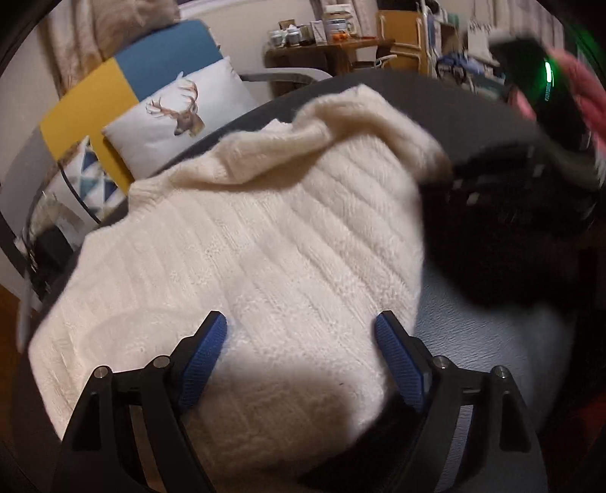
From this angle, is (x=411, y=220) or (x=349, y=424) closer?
(x=349, y=424)

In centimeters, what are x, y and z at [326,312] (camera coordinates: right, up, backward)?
(1.3, -2.9, -11.2)

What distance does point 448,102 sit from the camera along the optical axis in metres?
0.279

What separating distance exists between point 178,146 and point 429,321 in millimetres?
765

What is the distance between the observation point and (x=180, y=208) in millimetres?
196

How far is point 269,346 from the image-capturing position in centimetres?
10.5

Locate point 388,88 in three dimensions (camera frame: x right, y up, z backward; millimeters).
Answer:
(167, 307, -332)

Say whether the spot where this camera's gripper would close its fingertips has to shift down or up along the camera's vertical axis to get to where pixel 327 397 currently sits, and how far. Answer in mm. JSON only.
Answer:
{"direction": "down", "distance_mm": 27}

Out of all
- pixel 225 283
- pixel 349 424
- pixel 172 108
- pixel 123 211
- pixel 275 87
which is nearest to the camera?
pixel 349 424

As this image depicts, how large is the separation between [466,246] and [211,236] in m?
0.190

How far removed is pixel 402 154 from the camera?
0.427ft

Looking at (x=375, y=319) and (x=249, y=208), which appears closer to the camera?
(x=375, y=319)

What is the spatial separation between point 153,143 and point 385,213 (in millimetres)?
734

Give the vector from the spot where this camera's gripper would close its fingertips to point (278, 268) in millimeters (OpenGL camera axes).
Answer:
(-12, 26, -5)

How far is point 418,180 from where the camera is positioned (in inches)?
5.19

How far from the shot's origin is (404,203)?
125 millimetres

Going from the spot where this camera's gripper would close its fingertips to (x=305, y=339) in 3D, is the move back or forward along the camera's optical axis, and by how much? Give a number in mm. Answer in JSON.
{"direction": "back", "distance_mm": 26}

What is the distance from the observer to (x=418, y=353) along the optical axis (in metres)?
0.075

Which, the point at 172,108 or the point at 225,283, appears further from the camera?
the point at 172,108

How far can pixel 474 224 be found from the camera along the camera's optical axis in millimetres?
136

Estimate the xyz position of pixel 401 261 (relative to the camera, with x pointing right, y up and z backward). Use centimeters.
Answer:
(5.3, -0.4, -11.4)

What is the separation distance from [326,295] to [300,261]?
0.087 ft

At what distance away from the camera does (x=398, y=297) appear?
109 mm

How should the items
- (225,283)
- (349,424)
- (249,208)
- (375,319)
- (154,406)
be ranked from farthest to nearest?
1. (249,208)
2. (225,283)
3. (375,319)
4. (349,424)
5. (154,406)

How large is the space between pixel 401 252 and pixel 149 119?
779mm

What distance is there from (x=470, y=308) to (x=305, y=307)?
4.25 inches

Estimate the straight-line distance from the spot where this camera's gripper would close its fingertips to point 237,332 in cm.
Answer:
3.6
